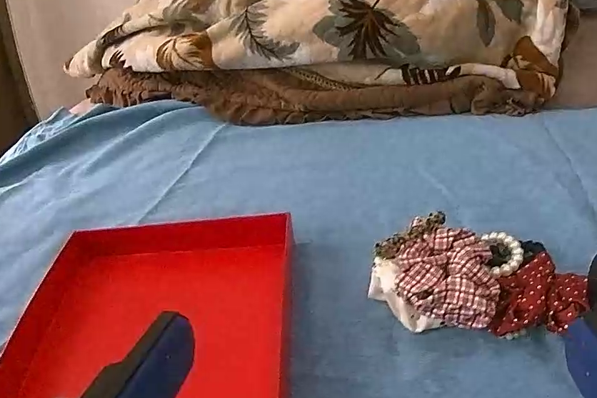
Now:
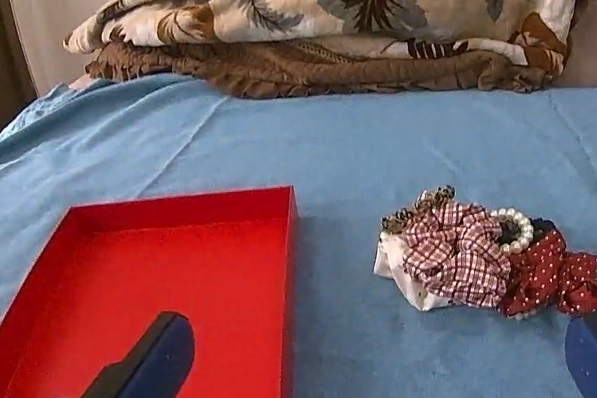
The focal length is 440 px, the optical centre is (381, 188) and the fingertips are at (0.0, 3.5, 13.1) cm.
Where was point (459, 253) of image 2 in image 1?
[450, 277]
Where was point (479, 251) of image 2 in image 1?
[468, 275]
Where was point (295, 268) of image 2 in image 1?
[292, 291]
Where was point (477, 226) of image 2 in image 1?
[467, 250]
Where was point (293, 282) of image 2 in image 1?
[290, 305]
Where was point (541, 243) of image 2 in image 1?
[530, 265]
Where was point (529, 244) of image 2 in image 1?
[519, 267]
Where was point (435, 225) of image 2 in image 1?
[427, 250]
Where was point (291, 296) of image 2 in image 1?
[287, 318]
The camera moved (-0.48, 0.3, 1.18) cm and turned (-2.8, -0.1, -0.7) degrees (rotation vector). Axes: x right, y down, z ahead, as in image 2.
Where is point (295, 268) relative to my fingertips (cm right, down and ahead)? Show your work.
Same point in image 1: (292, 291)
Lens distortion: small
With the camera's turn undone = (292, 291) rotated by (2.8, 0.1, 0.7) degrees = (293, 267)
Disparity in x = 293 - 295 = -2 px, too small to triangulate
Depth by eye ≈ 33.4 cm
Right of the camera ≈ -6.7 cm
Down from the camera ≈ 6.2 cm
From the fingertips = (right, down, depth) - fingertips = (-6.7, 6.2, 33.4) - (0.0, 3.5, 13.1) = (-6.7, 2.7, 20.3) cm
Between the fingers? no
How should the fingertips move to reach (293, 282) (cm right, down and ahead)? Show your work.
Same point in image 1: (290, 305)
Lens distortion: small
With the camera's turn undone = (290, 305) rotated by (2.8, 0.1, 0.7) degrees = (291, 281)
Disparity in x = 291 - 293 = -2 px, too small to triangulate
Depth by eye ≈ 31.6 cm
Right of the camera ≈ -6.5 cm
Down from the camera ≈ 7.0 cm
From the fingertips = (right, down, depth) - fingertips = (-6.5, 7.0, 31.6) - (0.0, 3.5, 13.1) = (-6.5, 3.5, 18.5) cm
Between the fingers? no
